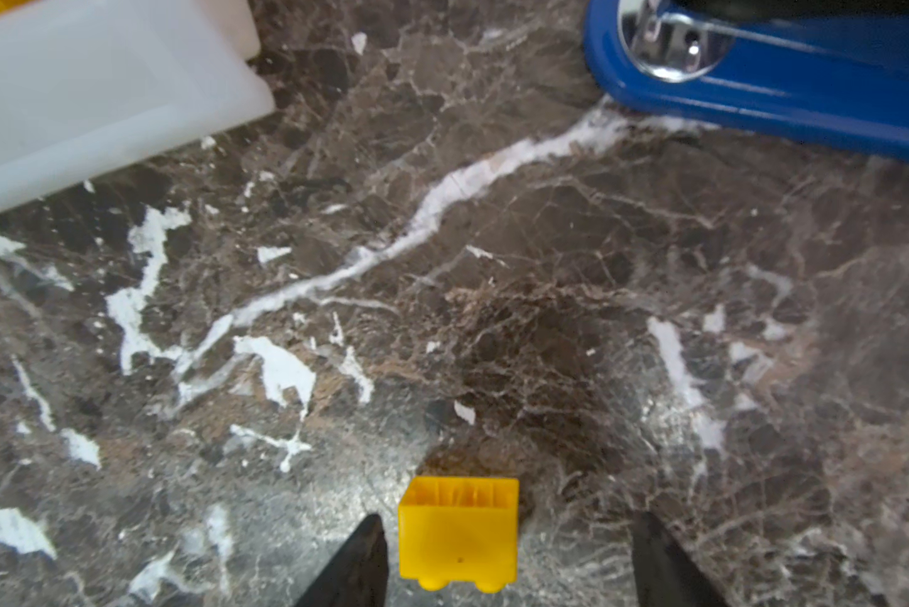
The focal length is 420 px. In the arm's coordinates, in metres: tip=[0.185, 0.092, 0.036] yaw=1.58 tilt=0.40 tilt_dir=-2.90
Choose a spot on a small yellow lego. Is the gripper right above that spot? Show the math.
Small yellow lego: at (458, 532)
Where the gripper would land: (509, 494)
Error right in the picture ≈ -0.013 m
Error up in the picture ≈ -0.008 m
Picture right, in the arm's axes = (cos(yaw), sin(yaw)) = (cos(1.58), sin(1.58)) = (-0.009, 1.000)
Picture up, in the arm's axes = (-sin(yaw), cos(yaw)) = (-1.000, -0.009)
Move = error right × picture right + error up × picture up = -0.013 × (-0.009, 1.000) + (-0.008) × (-1.000, -0.009) = (0.008, -0.013) m
New position = tip + move = (0.185, 0.092) + (0.008, -0.013) = (0.193, 0.079) m
Distance to move = √(0.008² + (-0.013)²) = 0.015 m
Lined up (within 0.02 m)? 0.015 < 0.02, so yes
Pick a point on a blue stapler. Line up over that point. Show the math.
Blue stapler: at (853, 95)
Where the gripper would land: (509, 494)
Error right in the picture ≈ 0.081 m
Error up in the picture ≈ 0.093 m
Picture right, in the arm's axes = (cos(yaw), sin(yaw)) = (cos(1.58), sin(1.58)) = (-0.009, 1.000)
Picture up, in the arm's axes = (-sin(yaw), cos(yaw)) = (-1.000, -0.009)
Move = error right × picture right + error up × picture up = 0.081 × (-0.009, 1.000) + 0.093 × (-1.000, -0.009) = (-0.094, 0.080) m
New position = tip + move = (0.185, 0.092) + (-0.094, 0.080) = (0.091, 0.172) m
Distance to move = √((-0.094)² + 0.080²) = 0.123 m
Lined up already (within 0.02 m)? 0.123 ≥ 0.02, so no
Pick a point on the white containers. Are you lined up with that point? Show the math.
White containers: at (70, 102)
Where the gripper would land: (509, 494)
Error right in the picture ≈ -0.085 m
Error up in the picture ≈ 0.088 m
Picture right, in the arm's axes = (cos(yaw), sin(yaw)) = (cos(1.58), sin(1.58)) = (-0.009, 1.000)
Picture up, in the arm's axes = (-sin(yaw), cos(yaw)) = (-1.000, -0.009)
Move = error right × picture right + error up × picture up = -0.085 × (-0.009, 1.000) + 0.088 × (-1.000, -0.009) = (-0.087, -0.086) m
New position = tip + move = (0.185, 0.092) + (-0.087, -0.086) = (0.098, 0.006) m
Distance to move = √((-0.087)² + (-0.086)²) = 0.122 m
Lined up (within 0.02 m)? 0.122 ≥ 0.02, so no
